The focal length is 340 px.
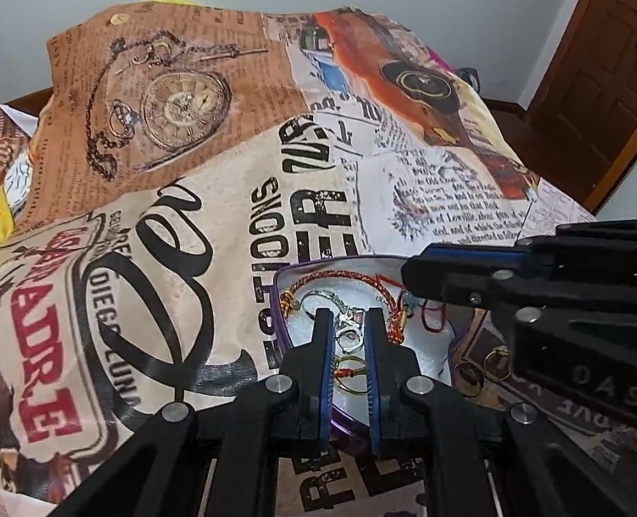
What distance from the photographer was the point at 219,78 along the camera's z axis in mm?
404

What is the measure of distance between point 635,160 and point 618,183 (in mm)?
116

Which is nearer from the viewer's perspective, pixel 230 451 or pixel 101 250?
pixel 230 451

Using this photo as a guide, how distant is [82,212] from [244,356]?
0.304 meters

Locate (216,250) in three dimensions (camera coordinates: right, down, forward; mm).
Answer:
(-67, -4, 215)

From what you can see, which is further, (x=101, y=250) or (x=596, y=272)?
(x=101, y=250)

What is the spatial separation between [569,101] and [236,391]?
84.69 inches

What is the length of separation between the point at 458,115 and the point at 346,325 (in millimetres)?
533

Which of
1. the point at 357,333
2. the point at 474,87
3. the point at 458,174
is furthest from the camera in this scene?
the point at 474,87

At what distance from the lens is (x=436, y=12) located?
3.888ft

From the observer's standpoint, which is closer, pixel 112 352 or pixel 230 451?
pixel 230 451

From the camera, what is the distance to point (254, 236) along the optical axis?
0.204 metres

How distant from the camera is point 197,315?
7.26 inches

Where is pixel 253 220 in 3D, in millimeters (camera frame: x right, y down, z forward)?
(-42, -24, 214)

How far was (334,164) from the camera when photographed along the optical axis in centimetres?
25.8

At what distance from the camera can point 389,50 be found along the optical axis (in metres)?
0.560

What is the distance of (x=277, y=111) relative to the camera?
1.187ft

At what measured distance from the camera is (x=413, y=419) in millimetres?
71

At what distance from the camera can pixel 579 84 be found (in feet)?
4.215

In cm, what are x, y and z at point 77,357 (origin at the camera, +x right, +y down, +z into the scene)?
(-13.1, 5.5, 14.2)

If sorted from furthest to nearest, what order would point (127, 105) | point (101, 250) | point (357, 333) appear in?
point (127, 105)
point (101, 250)
point (357, 333)

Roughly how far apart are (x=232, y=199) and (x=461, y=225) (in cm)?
17.3

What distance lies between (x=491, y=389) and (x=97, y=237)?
31.3 cm
